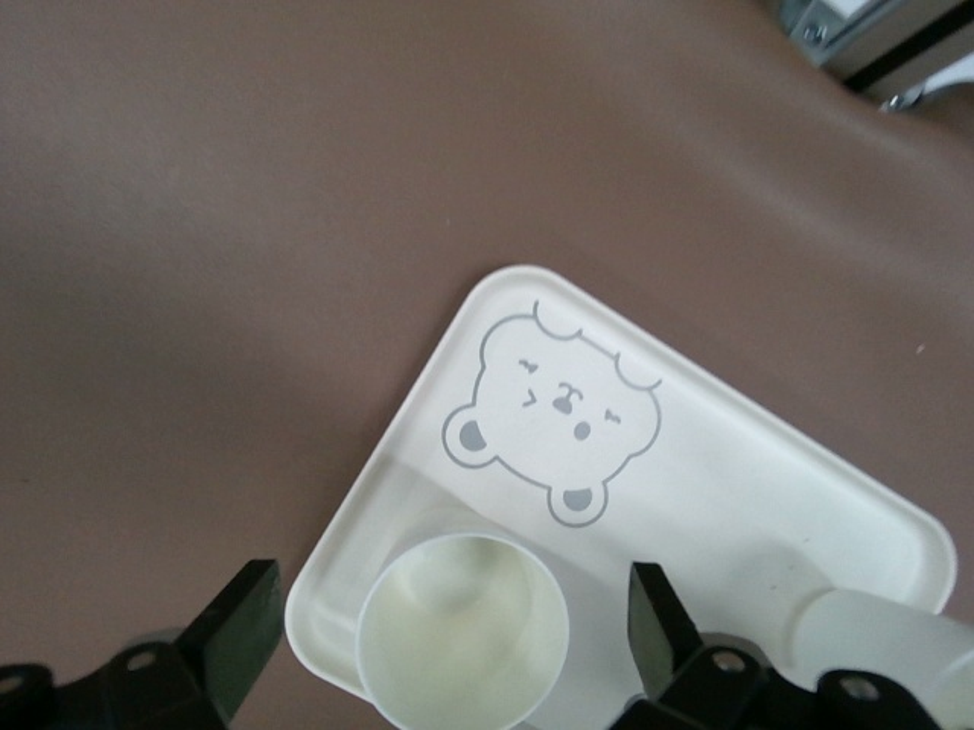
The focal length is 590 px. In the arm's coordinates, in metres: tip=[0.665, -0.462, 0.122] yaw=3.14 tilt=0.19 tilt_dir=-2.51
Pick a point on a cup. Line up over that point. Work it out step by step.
Cup: pixel (464, 633)
Going straight down, the gripper lands at: (433, 507)
Gap right in the picture ≈ 0.013 m
Gap up in the picture ≈ -0.056 m
Picture right, in the arm's axes = (cos(yaw), sin(yaw)) = (cos(3.14), sin(3.14)) = (-1.000, 0.002)
Picture up, in the arm's axes = (-sin(yaw), cos(yaw)) = (-0.002, -1.000)
Move = gap right × picture right + gap up × picture up = 0.013 × (-1.000, 0.002) + (-0.056) × (-0.002, -1.000) = (-0.013, 0.056) m
New position = tip + move = (0.665, -0.462) + (-0.013, 0.056) = (0.652, -0.406) m
Distance to move = √((-0.013)² + 0.056²) = 0.057 m
Lined up before the move (within 0.02 m)? 0.057 ≥ 0.02, so no
